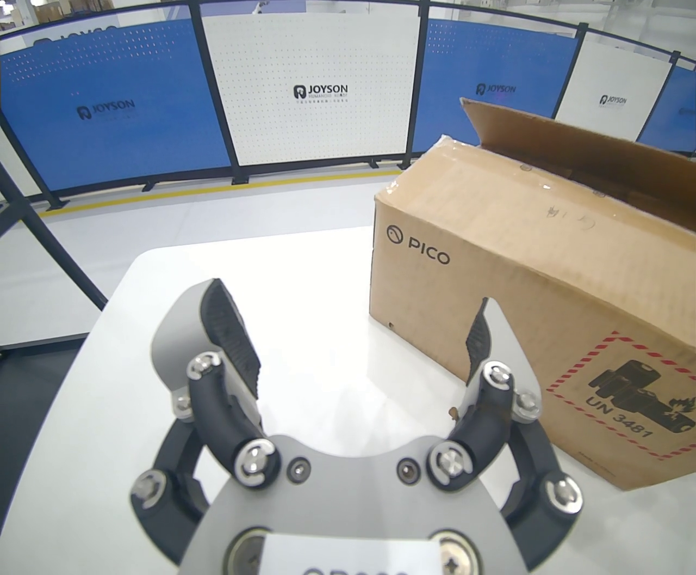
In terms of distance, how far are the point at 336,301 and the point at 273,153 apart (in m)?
2.202

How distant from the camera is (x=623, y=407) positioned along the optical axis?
170mm

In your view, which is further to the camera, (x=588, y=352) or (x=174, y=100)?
(x=174, y=100)

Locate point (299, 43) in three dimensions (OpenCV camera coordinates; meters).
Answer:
(-0.381, -1.657, 1.679)

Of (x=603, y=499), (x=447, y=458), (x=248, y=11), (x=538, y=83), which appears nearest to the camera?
(x=447, y=458)

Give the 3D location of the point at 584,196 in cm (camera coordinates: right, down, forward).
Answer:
(18.7, -7.4, 20.1)

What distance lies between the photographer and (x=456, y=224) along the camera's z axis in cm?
19.9

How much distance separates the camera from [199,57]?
1582 mm

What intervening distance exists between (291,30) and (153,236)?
5.338ft

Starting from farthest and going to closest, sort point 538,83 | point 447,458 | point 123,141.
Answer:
point 538,83, point 123,141, point 447,458

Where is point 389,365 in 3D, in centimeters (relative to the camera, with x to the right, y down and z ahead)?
(4.0, 9.0, 29.8)

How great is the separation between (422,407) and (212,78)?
2.349 m

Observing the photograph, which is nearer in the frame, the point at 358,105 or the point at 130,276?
the point at 130,276

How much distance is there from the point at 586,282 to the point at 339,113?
2.356 metres

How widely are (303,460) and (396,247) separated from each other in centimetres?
20.1

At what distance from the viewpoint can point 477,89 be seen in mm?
2124

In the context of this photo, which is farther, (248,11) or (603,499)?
(248,11)

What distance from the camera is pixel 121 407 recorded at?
0.260 metres

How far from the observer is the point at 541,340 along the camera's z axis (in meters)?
0.191

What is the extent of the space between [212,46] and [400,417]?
2349 mm

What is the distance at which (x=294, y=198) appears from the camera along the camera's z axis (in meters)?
2.004

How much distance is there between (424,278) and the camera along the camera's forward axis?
238 mm

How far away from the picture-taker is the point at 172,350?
0.261ft
